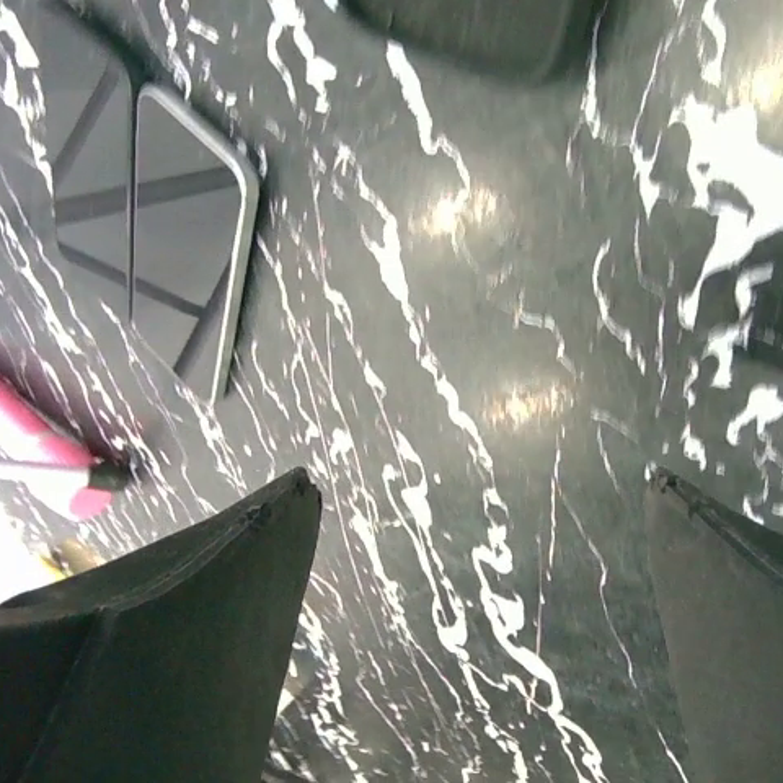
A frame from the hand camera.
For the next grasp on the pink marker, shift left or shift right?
Left, I think.
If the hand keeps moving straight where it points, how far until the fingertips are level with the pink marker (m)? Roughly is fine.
The pink marker is 0.16 m ahead.
